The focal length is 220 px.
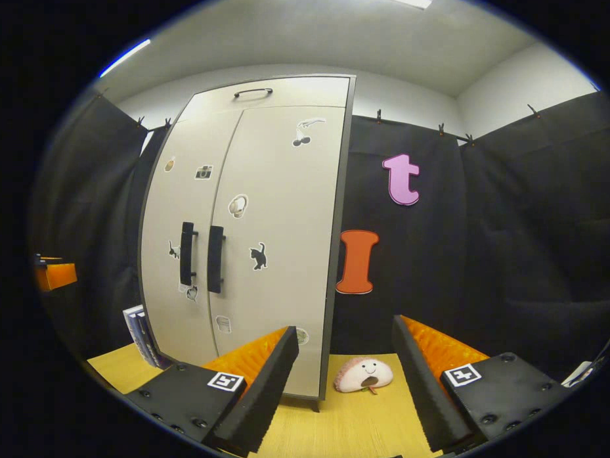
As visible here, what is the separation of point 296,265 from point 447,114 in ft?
7.549

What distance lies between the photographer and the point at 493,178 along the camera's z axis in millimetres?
695

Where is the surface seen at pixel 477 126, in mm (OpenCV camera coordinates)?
(1522, -1121, 1225)

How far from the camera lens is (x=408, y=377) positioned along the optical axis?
0.253ft

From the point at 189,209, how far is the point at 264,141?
23.7cm

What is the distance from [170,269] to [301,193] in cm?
35.3

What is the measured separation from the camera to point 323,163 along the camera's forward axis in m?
0.428

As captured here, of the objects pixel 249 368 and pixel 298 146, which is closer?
pixel 249 368

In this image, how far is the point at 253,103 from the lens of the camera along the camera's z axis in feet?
1.490

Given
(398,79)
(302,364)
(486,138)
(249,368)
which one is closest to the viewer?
(249,368)

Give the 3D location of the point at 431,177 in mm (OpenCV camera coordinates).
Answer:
(628, -309, 896)

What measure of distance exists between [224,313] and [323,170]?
0.404m

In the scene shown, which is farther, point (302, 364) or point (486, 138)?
point (486, 138)

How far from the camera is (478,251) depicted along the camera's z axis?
29.61 inches

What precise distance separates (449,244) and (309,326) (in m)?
0.822

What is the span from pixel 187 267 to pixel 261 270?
0.156 metres

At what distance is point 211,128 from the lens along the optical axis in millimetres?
438

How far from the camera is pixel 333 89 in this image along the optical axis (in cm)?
46.1

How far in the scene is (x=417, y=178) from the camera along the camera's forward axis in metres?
0.902

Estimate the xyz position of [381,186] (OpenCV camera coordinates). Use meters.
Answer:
(0.353, -0.230, 0.914)

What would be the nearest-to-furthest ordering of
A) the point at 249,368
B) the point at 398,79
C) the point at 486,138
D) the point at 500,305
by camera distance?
the point at 249,368
the point at 500,305
the point at 486,138
the point at 398,79

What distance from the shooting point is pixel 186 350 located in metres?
0.385

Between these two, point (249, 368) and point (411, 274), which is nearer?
point (249, 368)
